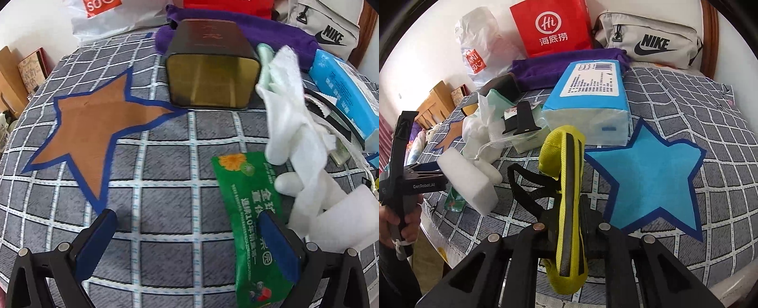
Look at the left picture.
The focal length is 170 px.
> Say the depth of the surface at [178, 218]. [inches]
The estimated depth of the surface at [178, 218] from the camera is 4.4 in.
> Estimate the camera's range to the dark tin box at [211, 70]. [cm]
The estimated depth of the dark tin box at [211, 70] from the camera is 12.7 cm.
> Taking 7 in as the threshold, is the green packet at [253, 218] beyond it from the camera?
no
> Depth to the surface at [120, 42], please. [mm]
The camera is separated from the surface at [120, 42] by 266 mm.
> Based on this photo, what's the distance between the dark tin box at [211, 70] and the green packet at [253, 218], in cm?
Straight-line distance, the dark tin box at [211, 70] to the green packet at [253, 218]: 11.8 cm.
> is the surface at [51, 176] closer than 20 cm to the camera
yes
